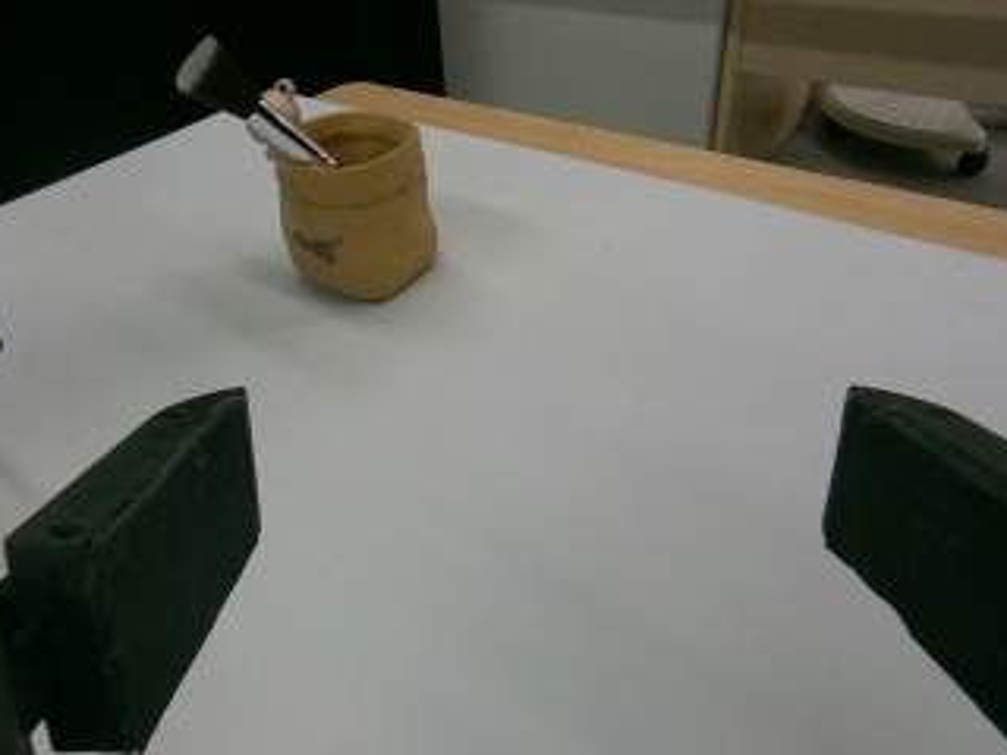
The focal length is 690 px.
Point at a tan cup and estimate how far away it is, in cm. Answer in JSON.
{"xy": [357, 228], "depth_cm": 33.6}
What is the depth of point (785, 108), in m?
1.73
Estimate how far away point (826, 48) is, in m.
1.28
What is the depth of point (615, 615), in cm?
22.1
